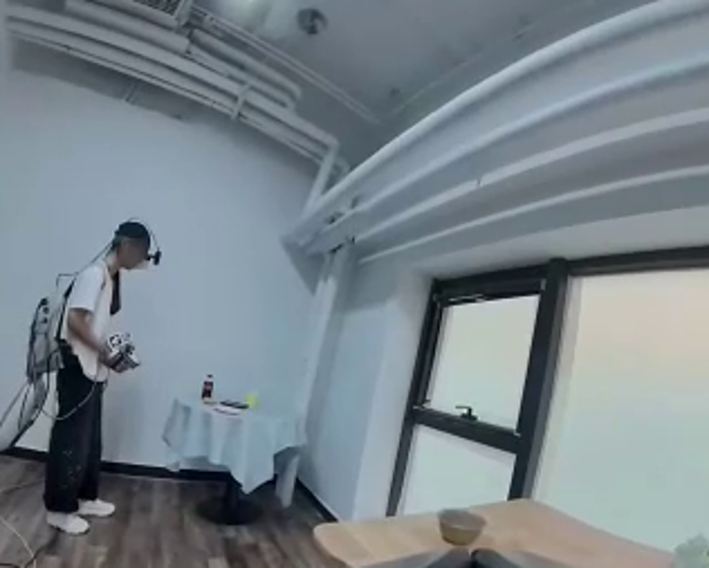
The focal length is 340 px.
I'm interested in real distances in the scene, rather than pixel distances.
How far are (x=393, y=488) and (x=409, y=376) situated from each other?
723 mm

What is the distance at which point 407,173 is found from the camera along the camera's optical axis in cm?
173.3

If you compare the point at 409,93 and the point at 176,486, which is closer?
the point at 176,486

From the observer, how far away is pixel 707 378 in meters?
0.705

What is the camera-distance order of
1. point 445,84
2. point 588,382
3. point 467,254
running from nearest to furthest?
point 588,382, point 467,254, point 445,84

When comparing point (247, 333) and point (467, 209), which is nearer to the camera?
point (467, 209)

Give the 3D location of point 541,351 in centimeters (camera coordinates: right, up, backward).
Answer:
(80.0, -26.9, -129.1)

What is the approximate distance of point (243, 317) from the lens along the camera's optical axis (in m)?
2.644

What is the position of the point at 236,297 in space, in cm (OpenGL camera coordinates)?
(-88.1, -8.1, -265.0)

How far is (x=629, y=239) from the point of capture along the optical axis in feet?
3.387

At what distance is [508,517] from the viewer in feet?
2.235

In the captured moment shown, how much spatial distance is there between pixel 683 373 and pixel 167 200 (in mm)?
3175

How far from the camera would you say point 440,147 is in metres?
1.447

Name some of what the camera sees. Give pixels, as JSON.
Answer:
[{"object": "person", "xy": [88, 398]}]

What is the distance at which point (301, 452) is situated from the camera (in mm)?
2663

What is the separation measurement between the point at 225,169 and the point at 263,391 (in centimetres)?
171.3

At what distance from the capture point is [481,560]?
0.074 metres

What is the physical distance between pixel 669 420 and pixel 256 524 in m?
2.319
